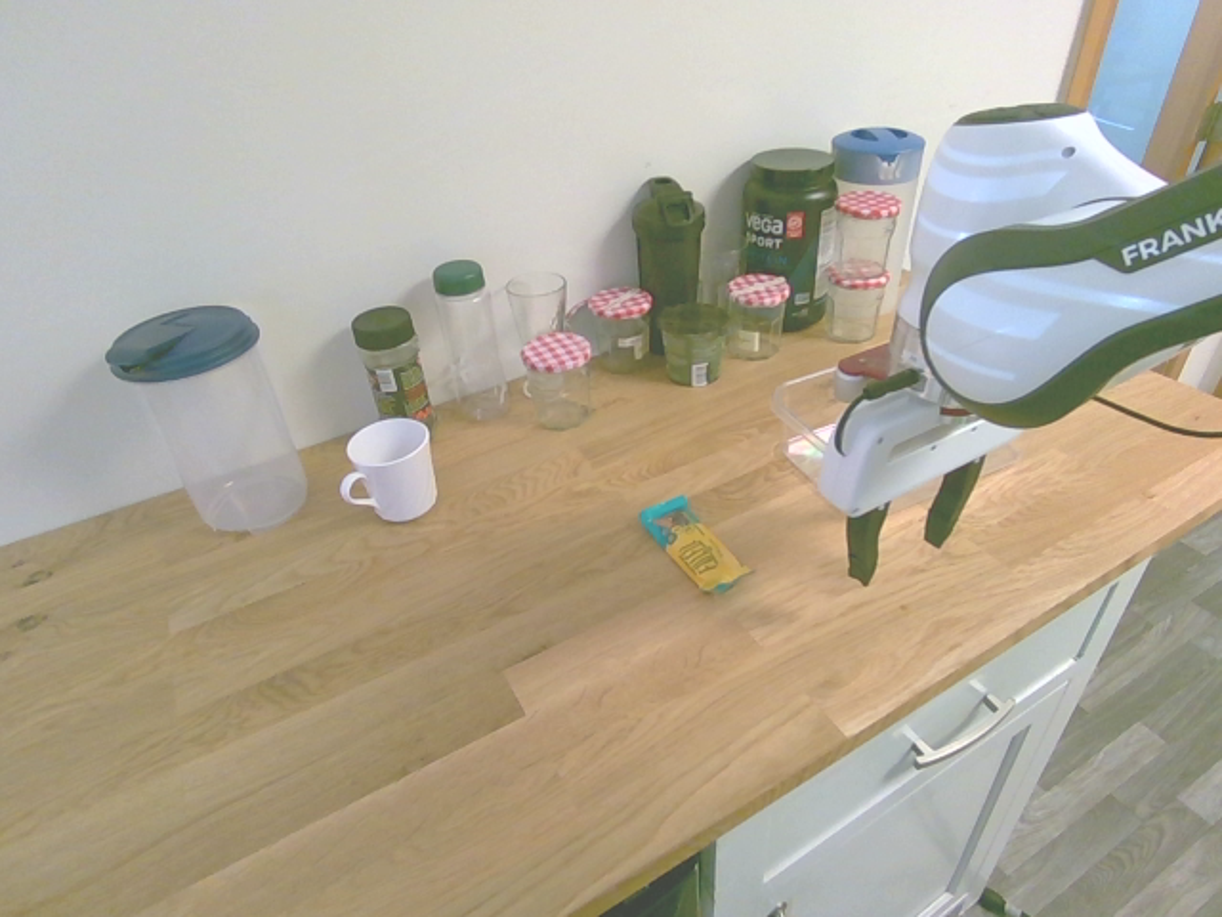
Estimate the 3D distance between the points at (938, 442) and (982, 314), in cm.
19.6
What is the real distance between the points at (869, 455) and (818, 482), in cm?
4.8
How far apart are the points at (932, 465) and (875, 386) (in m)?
0.096
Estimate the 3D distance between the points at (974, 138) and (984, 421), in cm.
21.2
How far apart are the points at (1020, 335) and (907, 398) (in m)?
0.168
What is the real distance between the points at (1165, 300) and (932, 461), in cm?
24.6
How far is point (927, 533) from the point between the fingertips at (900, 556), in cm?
4.0
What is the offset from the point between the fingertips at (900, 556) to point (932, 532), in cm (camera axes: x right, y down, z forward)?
3.3, -1.9, 1.3
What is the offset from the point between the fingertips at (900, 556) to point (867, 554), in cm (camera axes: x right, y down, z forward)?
-4.3, -0.7, -4.6
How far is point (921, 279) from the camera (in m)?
0.480
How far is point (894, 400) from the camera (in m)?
0.505
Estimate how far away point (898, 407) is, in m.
0.501
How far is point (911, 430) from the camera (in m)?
0.508
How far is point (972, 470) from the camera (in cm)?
59.6
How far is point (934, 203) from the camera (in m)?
0.453
